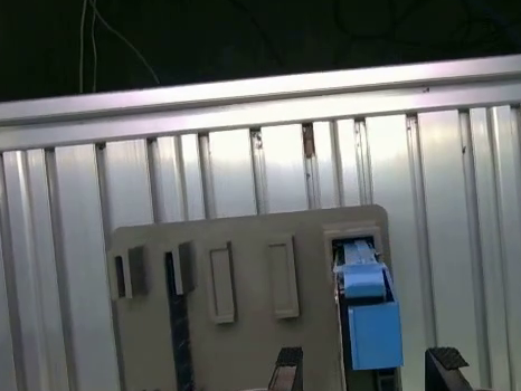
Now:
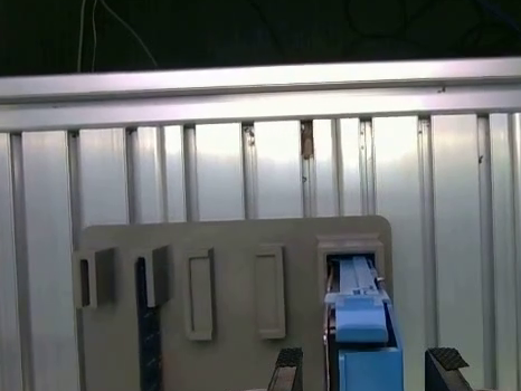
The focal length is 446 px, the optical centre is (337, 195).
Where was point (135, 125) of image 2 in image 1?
[155, 136]
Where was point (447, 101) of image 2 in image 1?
[432, 99]
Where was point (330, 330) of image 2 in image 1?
[340, 291]
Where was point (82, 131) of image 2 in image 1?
[108, 143]
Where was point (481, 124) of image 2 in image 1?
[462, 118]
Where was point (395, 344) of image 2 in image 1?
[392, 300]
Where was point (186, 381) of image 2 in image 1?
[212, 360]
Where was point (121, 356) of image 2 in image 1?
[153, 342]
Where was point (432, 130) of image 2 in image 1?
[419, 126]
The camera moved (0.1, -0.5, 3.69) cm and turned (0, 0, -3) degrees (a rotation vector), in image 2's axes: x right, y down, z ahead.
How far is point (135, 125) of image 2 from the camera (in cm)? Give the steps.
In image 1: (155, 136)
Lens distortion: small
With the camera's turn undone = (155, 136) rotated by (0, 0, 3) degrees = (158, 127)
Shift in x = 158 - 135 = 23 px
Pixels from centre = 158 - 337 = -179 px
Depth = (focal length * move right - pixels from centre * move ahead) / shift = (446 * 0.1 - (-179) * 3.69) / 23 = (44.6 - (-660.51)) / 23 = 705.11 / 23 = 30.7 cm
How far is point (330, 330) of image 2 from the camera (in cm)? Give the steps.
In image 1: (340, 291)
Lens distortion: small
With the camera's turn undone = (340, 291) rotated by (0, 0, 3) degrees = (335, 291)
Shift in y = 291 - 330 = -39 px
Pixels from centre = 291 - 195 = 96 px
Depth = (focal length * move down - pixels from centre * move ahead) / shift = (446 * (-0.5) - 96 * 3.69) / (-39) = (-223 - 354.24) / (-39) = -577.24 / (-39) = 14.8 cm
